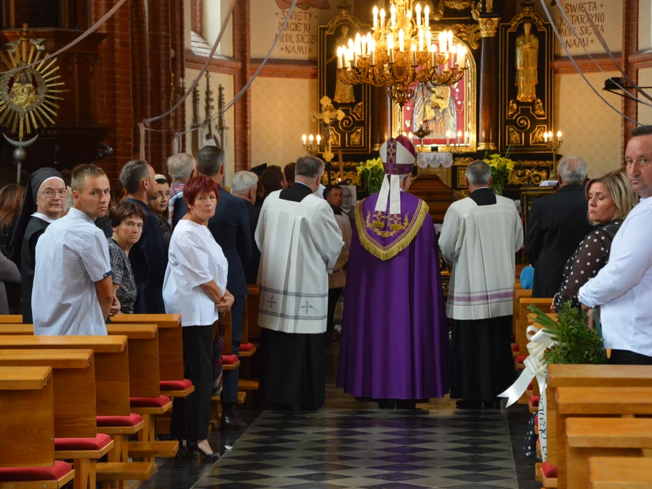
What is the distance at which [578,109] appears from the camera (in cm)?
2127

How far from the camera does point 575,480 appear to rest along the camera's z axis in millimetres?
3440

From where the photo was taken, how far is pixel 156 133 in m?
15.8

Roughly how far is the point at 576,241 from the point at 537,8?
46.5 ft

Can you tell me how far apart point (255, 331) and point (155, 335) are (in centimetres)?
330

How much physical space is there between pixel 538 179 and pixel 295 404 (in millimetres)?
13214

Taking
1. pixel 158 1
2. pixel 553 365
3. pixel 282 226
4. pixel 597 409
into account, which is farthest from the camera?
pixel 158 1

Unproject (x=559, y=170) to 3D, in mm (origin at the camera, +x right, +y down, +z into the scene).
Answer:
(1683, -535, 8196)

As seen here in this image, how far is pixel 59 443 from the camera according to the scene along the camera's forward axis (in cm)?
471

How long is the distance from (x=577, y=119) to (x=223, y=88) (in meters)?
6.62

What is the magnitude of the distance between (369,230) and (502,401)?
5.64ft

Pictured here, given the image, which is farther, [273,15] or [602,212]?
[273,15]

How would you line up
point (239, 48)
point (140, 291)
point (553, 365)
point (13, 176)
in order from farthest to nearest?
point (239, 48), point (13, 176), point (140, 291), point (553, 365)

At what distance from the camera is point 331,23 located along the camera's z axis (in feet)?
70.7

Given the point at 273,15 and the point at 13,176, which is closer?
the point at 13,176

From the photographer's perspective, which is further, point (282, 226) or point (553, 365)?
point (282, 226)

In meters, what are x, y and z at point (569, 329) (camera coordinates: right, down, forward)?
(1.05, 0.36, 4.91)

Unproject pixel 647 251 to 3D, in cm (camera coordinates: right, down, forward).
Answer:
(124, 3, 439)

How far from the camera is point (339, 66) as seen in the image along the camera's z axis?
13891 millimetres

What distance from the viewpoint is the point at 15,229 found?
631 cm

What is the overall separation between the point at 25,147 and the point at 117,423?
21.7ft

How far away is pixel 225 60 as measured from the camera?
20.1 metres

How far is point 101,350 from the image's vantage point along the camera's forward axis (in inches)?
198
